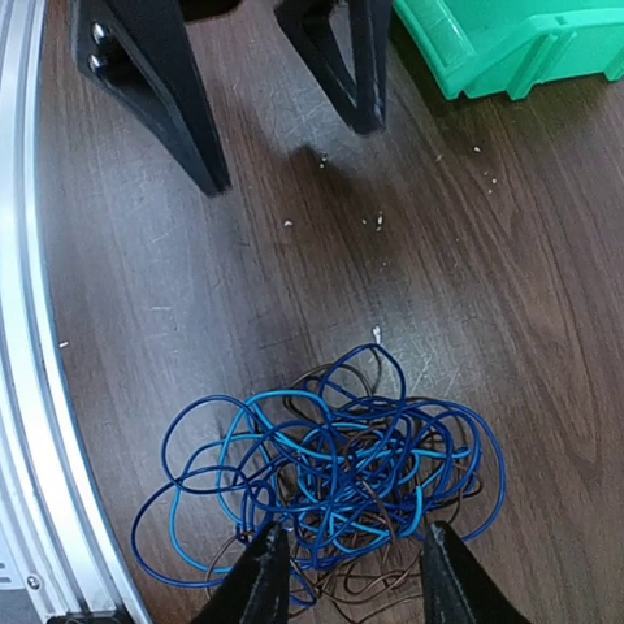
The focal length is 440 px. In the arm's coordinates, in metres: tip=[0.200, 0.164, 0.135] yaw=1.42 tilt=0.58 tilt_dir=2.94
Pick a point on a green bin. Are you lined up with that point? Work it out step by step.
Green bin: at (611, 31)
Where the gripper would land: (348, 463)
Gap right in the image ≈ 0.158 m
Gap up in the image ≈ 0.226 m
Image right, in the arm's axes = (cos(yaw), sin(yaw)) = (cos(1.42), sin(1.42)) = (0.150, 0.989)
Image up, in the arm's axes = (-sin(yaw), cos(yaw)) = (-0.989, 0.150)
Move = gap right * image right + gap up * image up = 0.158 * (0.150, 0.989) + 0.226 * (-0.989, 0.150) = (-0.200, 0.190) m
Target = tip + move = (0.200, 0.164) + (-0.200, 0.190) = (0.000, 0.354) m
Distance to move = sqrt((-0.200)^2 + 0.190^2) = 0.276 m
Lined up (within 0.02 m)? 0.276 >= 0.02, so no
